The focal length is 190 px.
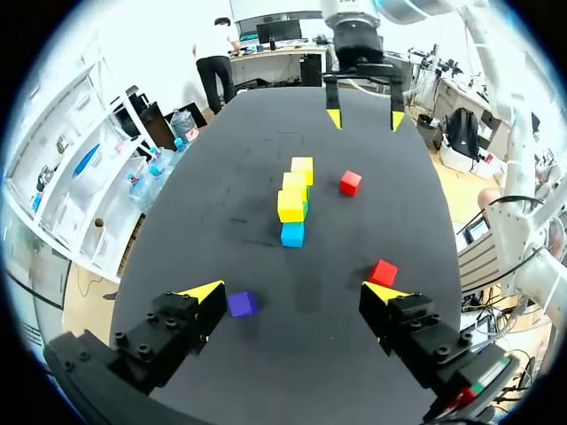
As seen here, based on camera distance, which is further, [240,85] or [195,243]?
[240,85]

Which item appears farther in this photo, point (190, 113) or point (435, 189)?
point (190, 113)

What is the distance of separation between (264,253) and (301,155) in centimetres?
23.1

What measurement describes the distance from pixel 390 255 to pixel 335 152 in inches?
9.86

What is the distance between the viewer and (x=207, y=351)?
20.8cm

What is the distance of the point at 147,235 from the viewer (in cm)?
32.8

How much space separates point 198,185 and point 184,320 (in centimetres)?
38.4

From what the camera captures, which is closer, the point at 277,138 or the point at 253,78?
the point at 277,138

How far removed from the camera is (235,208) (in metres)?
0.34

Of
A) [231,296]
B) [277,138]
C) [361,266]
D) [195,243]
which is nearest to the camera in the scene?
[231,296]

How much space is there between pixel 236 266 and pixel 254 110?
0.52 meters

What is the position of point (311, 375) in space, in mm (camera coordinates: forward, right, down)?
(185, 26, 218)

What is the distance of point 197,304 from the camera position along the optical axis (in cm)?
7.2

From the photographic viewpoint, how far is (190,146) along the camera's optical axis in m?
0.48

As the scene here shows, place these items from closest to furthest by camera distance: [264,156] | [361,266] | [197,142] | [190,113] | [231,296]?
[231,296]
[361,266]
[264,156]
[197,142]
[190,113]

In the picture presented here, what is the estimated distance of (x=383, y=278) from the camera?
0.724 feet

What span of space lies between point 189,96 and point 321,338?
3.01m

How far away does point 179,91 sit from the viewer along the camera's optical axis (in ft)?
5.80

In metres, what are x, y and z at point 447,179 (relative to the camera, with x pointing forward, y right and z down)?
(1.222, 1.404, -0.336)

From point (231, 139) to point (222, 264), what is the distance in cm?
34.9

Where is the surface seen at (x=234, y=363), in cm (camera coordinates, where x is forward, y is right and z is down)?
(19.9, -8.4, 21.4)

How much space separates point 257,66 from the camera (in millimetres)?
2381

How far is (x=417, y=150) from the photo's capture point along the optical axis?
1.263 ft
